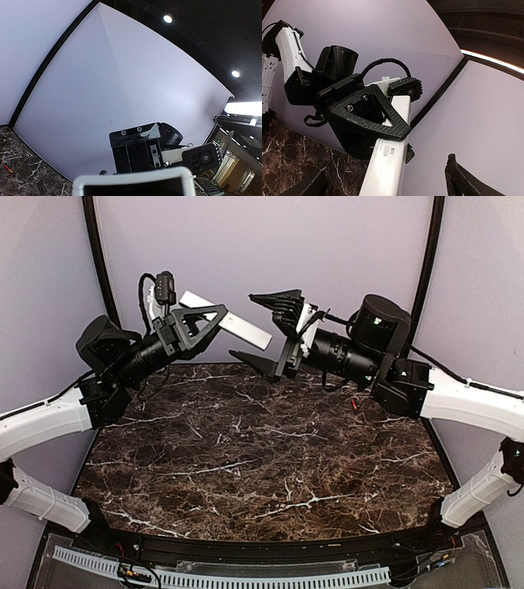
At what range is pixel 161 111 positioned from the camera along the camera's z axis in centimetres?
77.3

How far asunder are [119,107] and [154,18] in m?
2.81

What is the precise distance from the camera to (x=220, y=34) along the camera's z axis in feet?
6.92

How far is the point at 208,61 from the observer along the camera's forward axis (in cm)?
290.7

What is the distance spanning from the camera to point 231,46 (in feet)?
7.02

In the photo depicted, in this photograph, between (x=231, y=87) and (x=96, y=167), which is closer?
(x=96, y=167)

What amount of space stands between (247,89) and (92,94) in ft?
10.85

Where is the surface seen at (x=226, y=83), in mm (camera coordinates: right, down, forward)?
(2203, -343, 2979)

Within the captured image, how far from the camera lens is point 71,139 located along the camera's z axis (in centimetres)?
75.5

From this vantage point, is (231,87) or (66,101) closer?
(66,101)

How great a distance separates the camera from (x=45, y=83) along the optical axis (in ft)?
2.52

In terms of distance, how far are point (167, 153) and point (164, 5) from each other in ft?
9.34

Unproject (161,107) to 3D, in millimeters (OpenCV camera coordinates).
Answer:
(158, 51, 774)

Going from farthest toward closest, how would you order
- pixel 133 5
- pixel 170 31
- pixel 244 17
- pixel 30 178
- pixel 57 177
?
1. pixel 170 31
2. pixel 133 5
3. pixel 244 17
4. pixel 30 178
5. pixel 57 177

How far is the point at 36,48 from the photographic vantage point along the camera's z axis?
0.64 metres

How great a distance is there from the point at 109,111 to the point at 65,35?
50.7 centimetres

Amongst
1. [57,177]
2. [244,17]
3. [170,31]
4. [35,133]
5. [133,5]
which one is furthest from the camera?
[170,31]

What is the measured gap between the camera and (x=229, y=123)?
0.63m

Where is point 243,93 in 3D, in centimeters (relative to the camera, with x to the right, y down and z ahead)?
(257.5, -9.0, 280.6)

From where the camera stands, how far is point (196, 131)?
77.1 centimetres

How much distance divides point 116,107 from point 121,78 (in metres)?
0.15

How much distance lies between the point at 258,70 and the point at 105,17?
9.149 feet

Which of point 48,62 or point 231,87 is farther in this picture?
point 231,87
